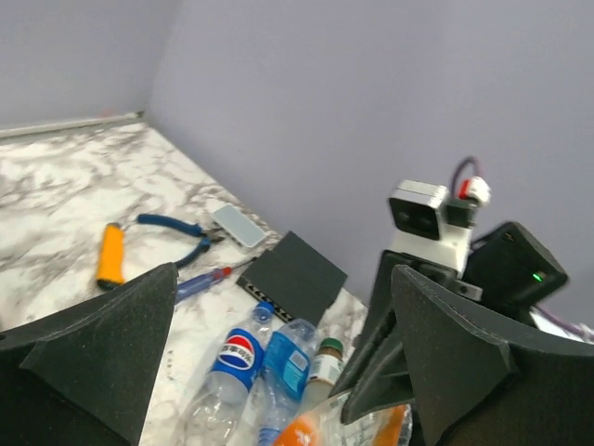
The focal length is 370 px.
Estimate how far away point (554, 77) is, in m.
0.535
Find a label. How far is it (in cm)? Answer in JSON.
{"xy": [239, 357], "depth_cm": 47.1}
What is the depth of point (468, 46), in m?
0.563
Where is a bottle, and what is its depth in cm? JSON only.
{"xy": [291, 347], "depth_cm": 54.1}
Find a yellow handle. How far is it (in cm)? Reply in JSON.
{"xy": [109, 278], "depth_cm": 48.5}
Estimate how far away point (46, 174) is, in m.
0.580
